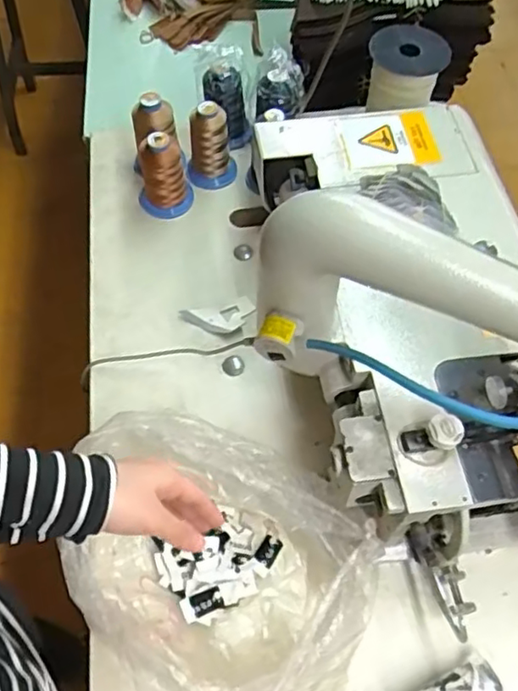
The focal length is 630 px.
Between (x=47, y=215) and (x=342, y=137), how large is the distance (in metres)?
1.16

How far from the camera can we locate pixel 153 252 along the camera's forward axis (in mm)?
772

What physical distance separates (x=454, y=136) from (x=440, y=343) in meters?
0.26

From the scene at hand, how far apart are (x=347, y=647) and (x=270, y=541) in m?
0.12

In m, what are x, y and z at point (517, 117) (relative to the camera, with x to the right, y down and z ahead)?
(0.733, -0.646, 1.731)

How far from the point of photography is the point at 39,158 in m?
1.69

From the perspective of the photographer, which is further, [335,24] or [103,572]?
[335,24]

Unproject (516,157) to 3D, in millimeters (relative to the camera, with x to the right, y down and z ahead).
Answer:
(701, -512, 1668)

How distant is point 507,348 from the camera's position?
1.828ft

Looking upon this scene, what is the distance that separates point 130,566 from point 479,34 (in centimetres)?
76.8

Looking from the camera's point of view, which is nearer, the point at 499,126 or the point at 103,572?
the point at 103,572

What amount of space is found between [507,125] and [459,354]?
1379 millimetres

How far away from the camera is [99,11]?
993mm

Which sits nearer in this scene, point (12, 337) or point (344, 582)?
point (344, 582)

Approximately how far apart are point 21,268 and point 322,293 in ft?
4.14

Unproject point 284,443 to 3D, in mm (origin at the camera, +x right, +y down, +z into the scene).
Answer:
(27, 104, 677)

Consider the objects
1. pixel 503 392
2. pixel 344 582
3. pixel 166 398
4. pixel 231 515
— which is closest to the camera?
pixel 503 392

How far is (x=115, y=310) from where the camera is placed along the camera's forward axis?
736mm

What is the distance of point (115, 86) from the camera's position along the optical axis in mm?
1000

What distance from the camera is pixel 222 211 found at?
79.7 centimetres

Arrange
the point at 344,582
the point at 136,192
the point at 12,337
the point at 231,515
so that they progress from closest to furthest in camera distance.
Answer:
the point at 344,582 < the point at 231,515 < the point at 136,192 < the point at 12,337

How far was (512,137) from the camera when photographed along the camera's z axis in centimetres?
168.0

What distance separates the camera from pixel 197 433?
59.1 cm
